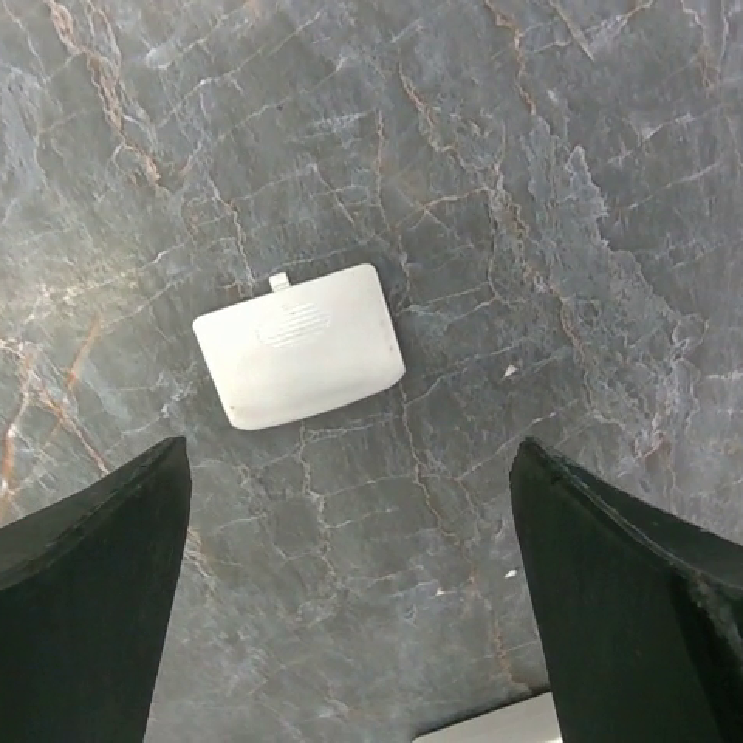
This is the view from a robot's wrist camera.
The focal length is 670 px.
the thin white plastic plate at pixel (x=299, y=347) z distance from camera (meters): 0.173
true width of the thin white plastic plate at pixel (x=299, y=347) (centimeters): 3.4
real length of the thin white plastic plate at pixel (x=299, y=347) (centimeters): 4.8
